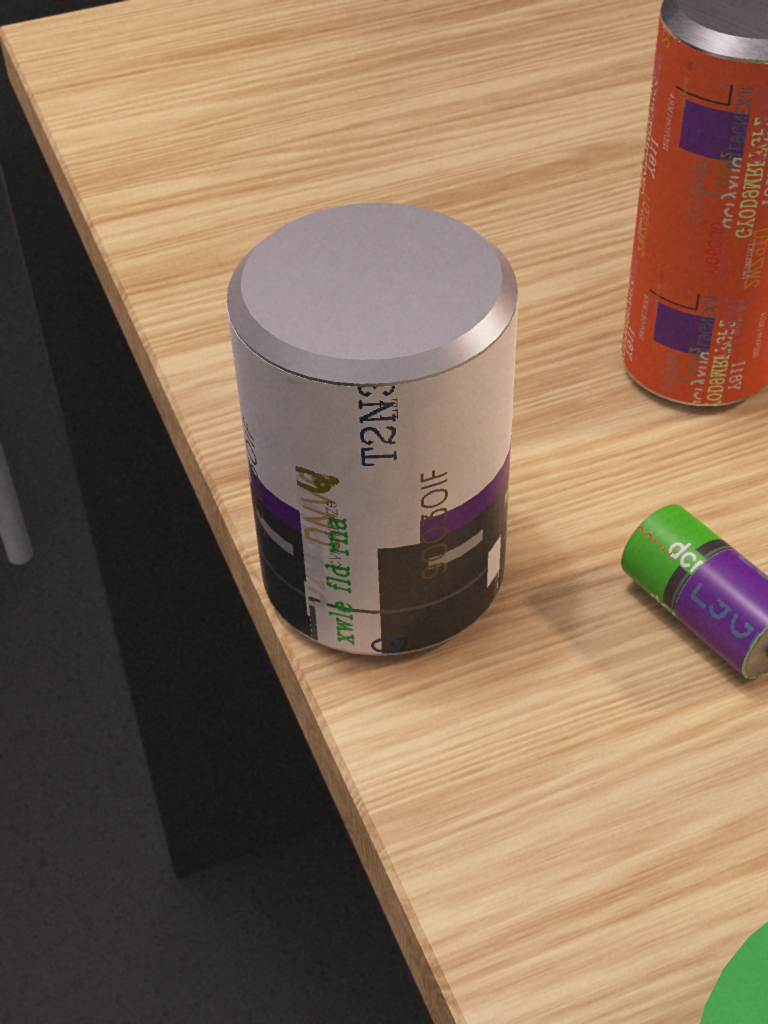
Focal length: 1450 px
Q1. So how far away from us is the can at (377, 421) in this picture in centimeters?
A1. 35.2 centimeters

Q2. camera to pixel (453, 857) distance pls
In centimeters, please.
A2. 37.4 centimeters

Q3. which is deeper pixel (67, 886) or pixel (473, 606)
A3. pixel (67, 886)

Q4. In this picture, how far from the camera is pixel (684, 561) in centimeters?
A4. 41.2 centimeters

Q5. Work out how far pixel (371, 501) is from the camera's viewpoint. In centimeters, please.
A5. 37.2 centimeters

